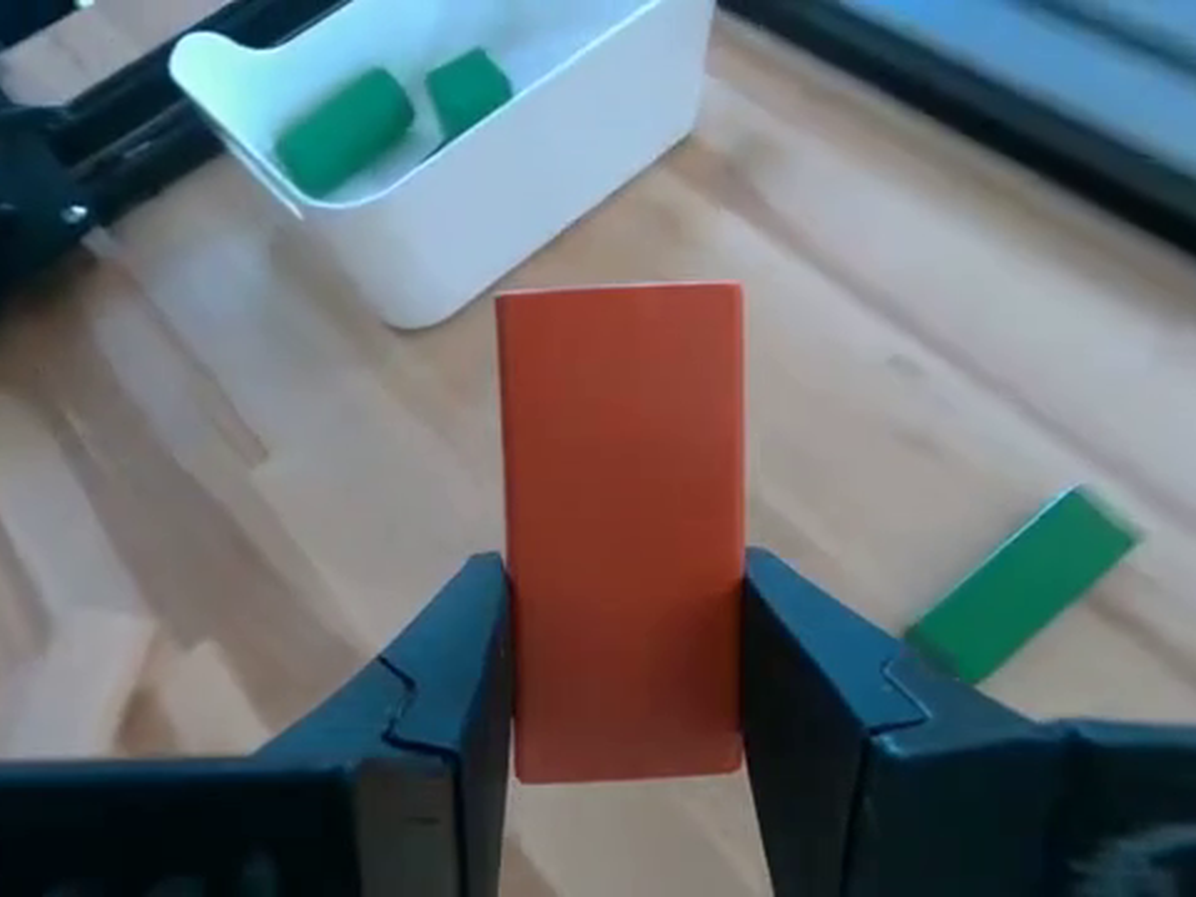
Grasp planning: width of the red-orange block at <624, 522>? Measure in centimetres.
2.7 cm.
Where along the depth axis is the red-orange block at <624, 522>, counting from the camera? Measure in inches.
3.7 in.
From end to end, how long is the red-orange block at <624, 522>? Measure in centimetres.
5.9 cm.
